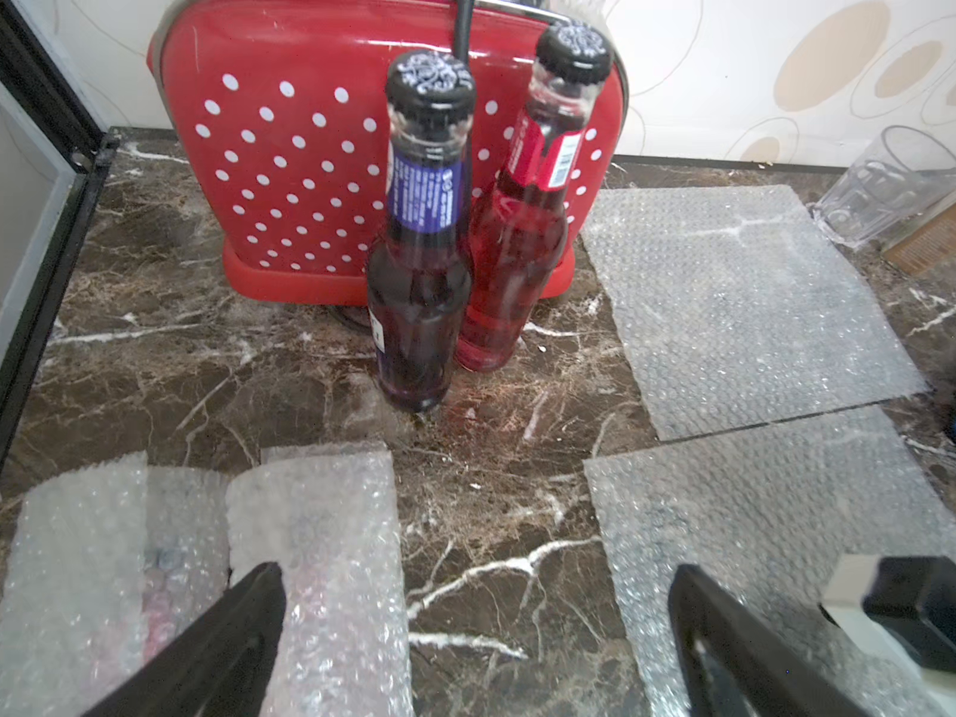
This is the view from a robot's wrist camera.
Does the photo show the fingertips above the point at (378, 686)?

Yes.

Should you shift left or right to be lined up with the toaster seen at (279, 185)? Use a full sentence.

To center on the toaster seen at (279, 185), the arm must translate left.

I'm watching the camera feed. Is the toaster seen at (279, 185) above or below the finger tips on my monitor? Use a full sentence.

The toaster seen at (279, 185) appears above the finger tips in the image.

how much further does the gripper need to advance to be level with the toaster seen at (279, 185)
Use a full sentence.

Depth-wise, along the approach, the toaster seen at (279, 185) lies in front of the fingers by 177 mm.

